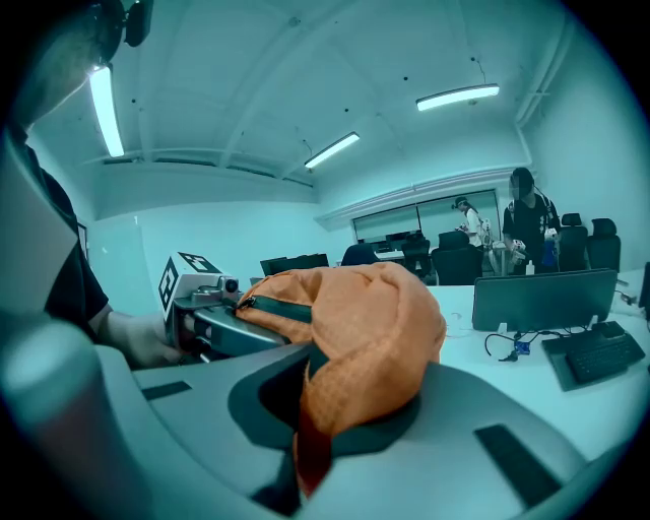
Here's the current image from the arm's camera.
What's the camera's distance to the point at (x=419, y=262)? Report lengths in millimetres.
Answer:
Around 2516 millimetres.
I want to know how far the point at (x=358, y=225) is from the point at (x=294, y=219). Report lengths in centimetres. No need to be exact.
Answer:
Best guess: 170 centimetres.
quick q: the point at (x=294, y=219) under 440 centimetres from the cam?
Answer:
Yes
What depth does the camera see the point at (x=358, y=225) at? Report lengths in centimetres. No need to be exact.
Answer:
403 centimetres.
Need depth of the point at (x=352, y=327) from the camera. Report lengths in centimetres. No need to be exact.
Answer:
About 8 centimetres from the camera.
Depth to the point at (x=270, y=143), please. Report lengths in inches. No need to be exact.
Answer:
About 92 inches from the camera.
